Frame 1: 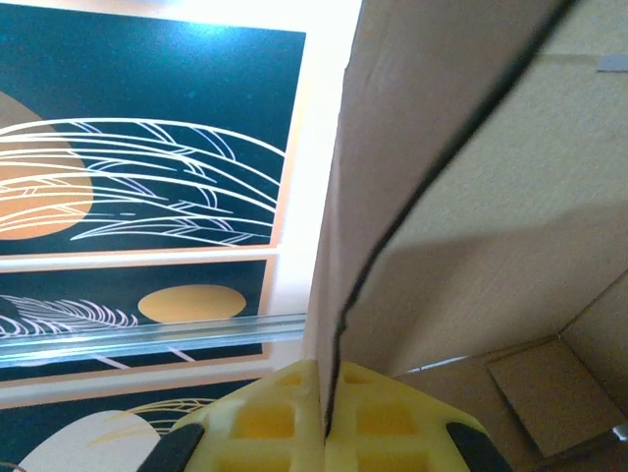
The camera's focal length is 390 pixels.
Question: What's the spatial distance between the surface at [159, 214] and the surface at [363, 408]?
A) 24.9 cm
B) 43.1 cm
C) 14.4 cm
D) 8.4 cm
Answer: B

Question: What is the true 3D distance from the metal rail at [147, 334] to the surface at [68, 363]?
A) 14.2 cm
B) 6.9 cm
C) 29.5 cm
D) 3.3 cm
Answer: A

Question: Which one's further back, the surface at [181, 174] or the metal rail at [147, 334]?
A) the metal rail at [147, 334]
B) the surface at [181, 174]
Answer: A

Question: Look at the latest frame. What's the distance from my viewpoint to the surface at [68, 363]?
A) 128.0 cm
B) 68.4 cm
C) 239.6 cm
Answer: B

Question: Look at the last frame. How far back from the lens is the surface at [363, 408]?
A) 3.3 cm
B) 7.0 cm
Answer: B

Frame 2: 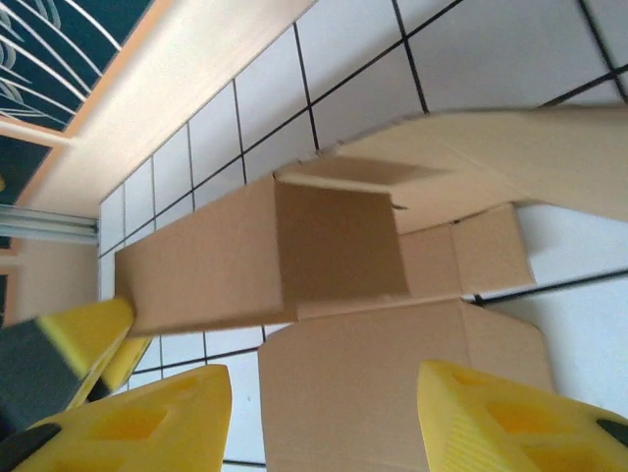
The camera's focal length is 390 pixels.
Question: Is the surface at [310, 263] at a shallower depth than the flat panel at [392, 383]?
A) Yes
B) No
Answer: A

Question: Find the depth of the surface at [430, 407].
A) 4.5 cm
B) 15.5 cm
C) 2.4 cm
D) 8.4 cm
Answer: D

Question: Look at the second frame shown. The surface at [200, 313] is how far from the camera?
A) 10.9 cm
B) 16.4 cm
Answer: B

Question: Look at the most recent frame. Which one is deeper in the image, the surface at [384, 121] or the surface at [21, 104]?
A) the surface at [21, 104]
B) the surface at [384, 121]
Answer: A

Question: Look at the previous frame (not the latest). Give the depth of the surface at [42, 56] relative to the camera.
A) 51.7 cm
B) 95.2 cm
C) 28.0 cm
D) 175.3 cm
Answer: C

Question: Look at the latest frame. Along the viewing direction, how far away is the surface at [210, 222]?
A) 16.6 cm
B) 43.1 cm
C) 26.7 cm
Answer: A

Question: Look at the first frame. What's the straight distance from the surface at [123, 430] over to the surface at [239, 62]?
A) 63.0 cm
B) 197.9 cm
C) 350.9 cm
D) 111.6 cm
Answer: A

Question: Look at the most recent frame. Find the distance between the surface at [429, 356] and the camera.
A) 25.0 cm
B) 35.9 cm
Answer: A

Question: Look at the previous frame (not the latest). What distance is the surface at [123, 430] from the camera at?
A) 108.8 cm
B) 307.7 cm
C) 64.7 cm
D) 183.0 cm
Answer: C

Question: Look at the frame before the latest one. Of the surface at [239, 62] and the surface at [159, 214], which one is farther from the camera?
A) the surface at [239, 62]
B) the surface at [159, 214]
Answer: B

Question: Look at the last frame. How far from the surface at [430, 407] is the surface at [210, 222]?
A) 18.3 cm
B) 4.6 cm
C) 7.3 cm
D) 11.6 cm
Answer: D

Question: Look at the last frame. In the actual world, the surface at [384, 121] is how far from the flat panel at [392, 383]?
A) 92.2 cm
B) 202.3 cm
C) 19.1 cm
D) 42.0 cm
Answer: C

